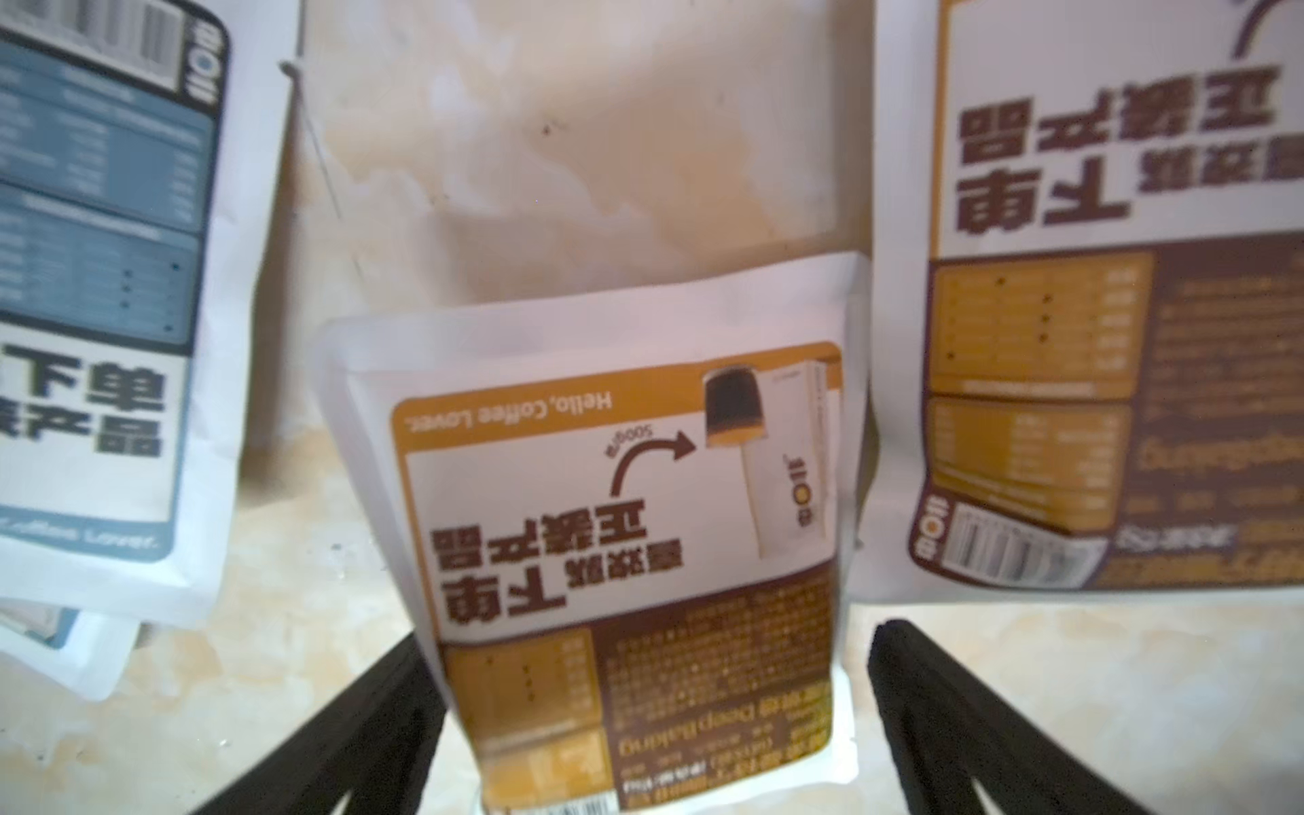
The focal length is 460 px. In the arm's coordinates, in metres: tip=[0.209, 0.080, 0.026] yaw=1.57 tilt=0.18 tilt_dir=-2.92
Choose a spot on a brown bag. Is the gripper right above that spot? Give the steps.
Brown bag: at (636, 529)
Spot straight below the gripper: (659, 661)
Error right in the picture ≈ -0.004 m
Error up in the picture ≈ 0.035 m
Picture right, in the arm's axes = (cos(yaw), sin(yaw)) = (cos(1.57), sin(1.57)) = (0.001, 1.000)
Picture up, in the arm's axes = (-sin(yaw), cos(yaw)) = (-1.000, 0.001)
Move = error right × picture right + error up × picture up = -0.004 × (0.001, 1.000) + 0.035 × (-1.000, 0.001) = (-0.035, -0.004) m
Target = tip + move = (0.209, 0.080) + (-0.035, -0.004) = (0.174, 0.076) m
Length of the move = √((-0.035)² + (-0.004)²) = 0.035 m
Lined up (within 0.02 m)? 0.035 ≥ 0.02, so no
